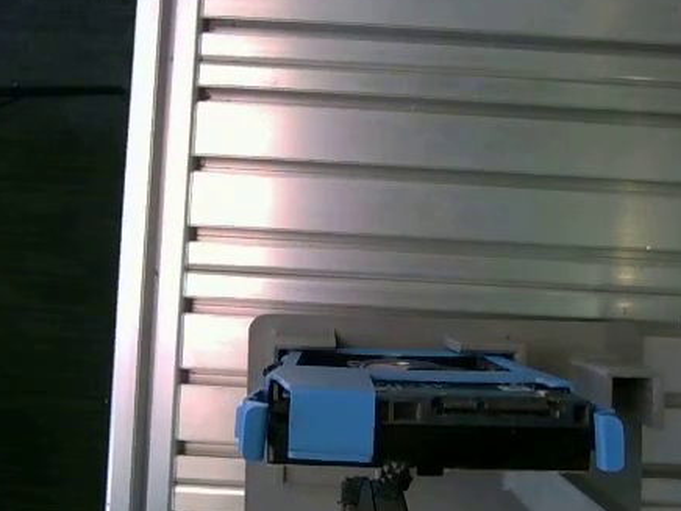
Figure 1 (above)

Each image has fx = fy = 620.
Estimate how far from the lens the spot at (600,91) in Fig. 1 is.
35.1 centimetres
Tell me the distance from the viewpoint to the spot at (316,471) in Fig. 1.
32.5 centimetres
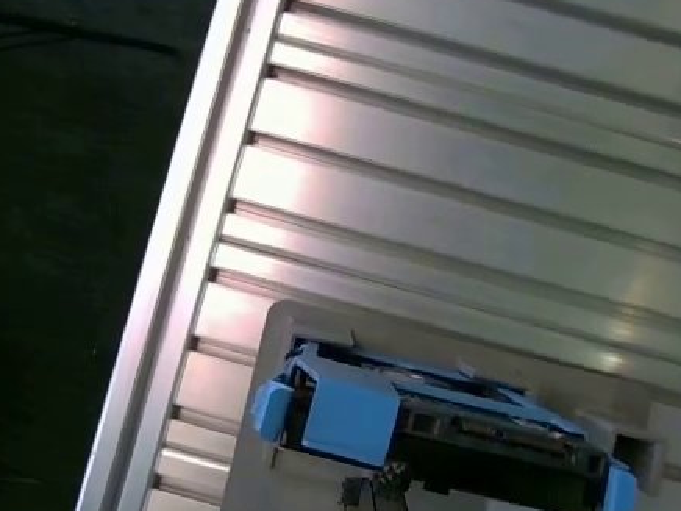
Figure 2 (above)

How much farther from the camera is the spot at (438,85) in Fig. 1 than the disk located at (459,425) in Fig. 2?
15.8 centimetres
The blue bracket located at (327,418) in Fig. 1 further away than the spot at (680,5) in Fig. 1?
no
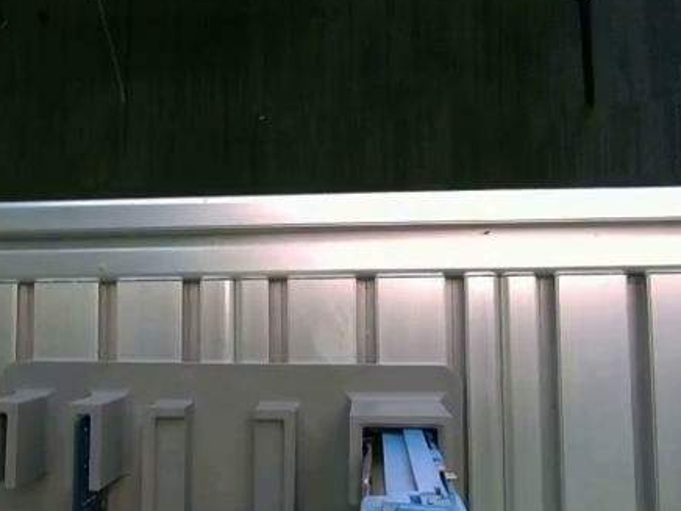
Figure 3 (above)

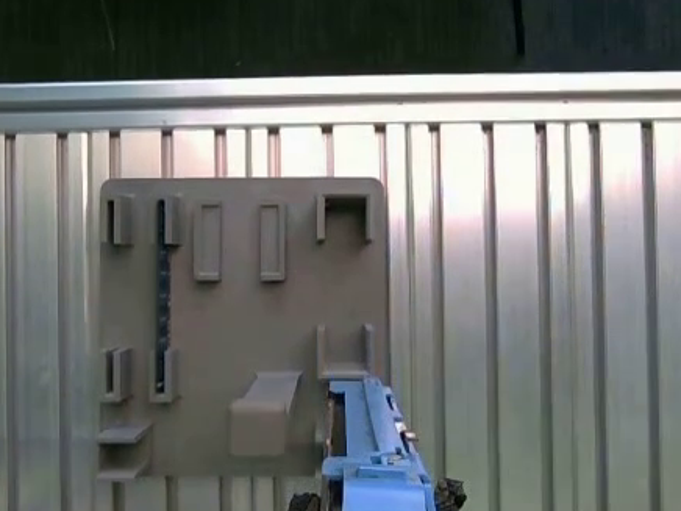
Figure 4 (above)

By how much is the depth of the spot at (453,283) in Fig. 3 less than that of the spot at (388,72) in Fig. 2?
7.5 centimetres
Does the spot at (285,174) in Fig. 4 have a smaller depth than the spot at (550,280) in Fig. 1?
no
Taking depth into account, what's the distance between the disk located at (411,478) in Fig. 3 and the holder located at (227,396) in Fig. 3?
12.5 centimetres
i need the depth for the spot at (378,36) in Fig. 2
35.0 centimetres
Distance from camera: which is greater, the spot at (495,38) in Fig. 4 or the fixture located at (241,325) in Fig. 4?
the spot at (495,38) in Fig. 4
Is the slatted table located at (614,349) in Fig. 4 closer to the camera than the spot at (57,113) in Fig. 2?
yes
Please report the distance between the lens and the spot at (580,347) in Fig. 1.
34.1 centimetres
